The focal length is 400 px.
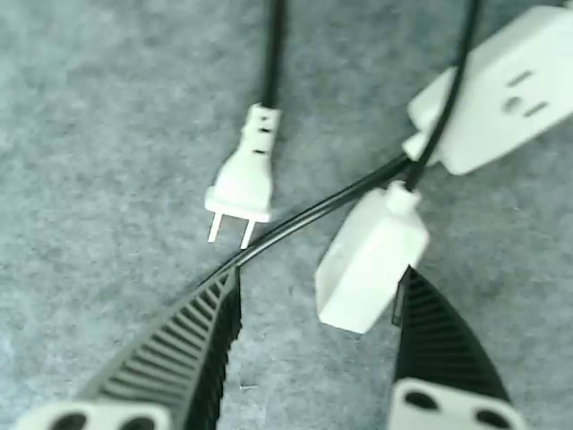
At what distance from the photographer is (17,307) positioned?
6.75 inches

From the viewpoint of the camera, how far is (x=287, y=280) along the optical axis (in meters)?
0.176

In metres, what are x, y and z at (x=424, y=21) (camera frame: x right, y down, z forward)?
(0.045, -0.063, 0.131)

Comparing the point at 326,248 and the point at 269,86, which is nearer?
the point at 269,86

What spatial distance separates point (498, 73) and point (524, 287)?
10.8 centimetres

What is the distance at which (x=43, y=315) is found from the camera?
175 mm

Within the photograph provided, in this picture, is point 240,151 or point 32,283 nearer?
point 240,151

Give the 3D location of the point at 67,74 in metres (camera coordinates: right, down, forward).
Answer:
(-0.071, -0.046, 0.131)

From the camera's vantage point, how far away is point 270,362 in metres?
0.198

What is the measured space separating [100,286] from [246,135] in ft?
0.300

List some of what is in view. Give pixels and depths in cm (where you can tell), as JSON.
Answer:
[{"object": "oblong outlet socket", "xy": [372, 260], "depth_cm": 14.1}, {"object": "loose two-prong plug", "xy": [240, 184], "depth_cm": 14.4}, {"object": "black cord", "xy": [304, 219]}, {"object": "cube socket", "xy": [497, 85], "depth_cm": 12.2}]

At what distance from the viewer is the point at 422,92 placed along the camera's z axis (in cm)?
14.0

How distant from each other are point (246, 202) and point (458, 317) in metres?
0.079

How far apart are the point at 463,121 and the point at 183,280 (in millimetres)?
123

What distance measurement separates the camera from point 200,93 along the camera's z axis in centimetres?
13.7

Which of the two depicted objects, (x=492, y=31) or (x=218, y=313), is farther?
(x=492, y=31)

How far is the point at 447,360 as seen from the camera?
86 millimetres

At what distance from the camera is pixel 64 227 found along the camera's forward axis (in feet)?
0.513
